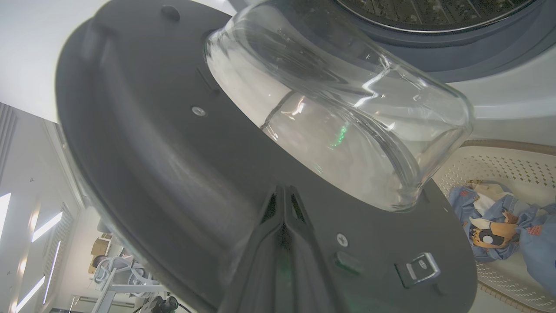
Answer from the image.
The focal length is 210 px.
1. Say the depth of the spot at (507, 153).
36 centimeters
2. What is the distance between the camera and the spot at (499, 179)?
38 centimeters
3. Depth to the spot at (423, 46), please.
34 centimeters
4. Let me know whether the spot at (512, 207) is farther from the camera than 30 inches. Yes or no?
no
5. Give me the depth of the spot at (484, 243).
41 centimeters
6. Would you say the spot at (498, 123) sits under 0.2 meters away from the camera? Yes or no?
no
